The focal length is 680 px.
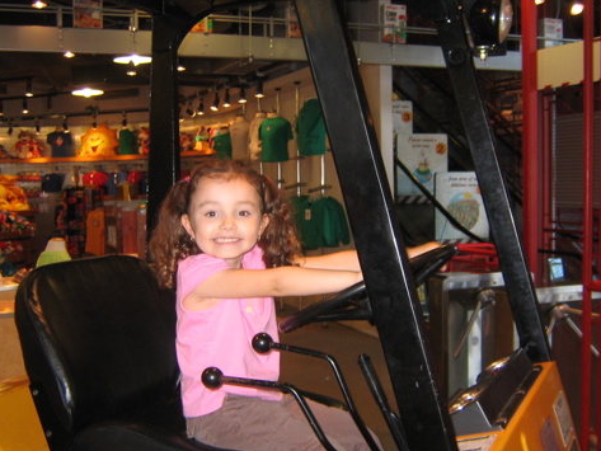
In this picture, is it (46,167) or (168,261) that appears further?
(46,167)

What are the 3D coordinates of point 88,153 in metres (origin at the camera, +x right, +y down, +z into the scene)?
(-3.59, -1.23, 11.57)

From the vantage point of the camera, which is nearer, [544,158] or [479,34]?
[479,34]

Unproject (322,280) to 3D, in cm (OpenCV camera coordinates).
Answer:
(5, 12, 155)

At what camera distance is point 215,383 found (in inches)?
56.8

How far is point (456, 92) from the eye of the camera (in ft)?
6.53

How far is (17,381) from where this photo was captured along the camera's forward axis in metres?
2.31

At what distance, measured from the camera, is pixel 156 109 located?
2453 mm

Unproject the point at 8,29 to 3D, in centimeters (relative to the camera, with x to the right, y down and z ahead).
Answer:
(-254, -170, 593)

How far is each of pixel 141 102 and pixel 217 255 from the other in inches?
433

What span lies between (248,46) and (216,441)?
16.7ft

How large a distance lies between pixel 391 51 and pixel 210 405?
5.69 meters

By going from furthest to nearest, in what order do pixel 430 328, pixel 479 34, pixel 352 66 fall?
pixel 430 328
pixel 479 34
pixel 352 66

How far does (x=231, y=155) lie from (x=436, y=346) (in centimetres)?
653

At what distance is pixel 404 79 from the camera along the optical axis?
9853mm

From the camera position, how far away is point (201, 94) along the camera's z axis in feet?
36.7

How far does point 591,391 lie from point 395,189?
4003mm

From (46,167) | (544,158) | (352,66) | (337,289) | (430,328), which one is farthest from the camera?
(46,167)

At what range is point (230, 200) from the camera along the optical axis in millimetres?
1925

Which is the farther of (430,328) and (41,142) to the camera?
(41,142)

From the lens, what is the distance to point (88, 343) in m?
1.89

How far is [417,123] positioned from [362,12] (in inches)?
69.3

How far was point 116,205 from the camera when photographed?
9.95 metres
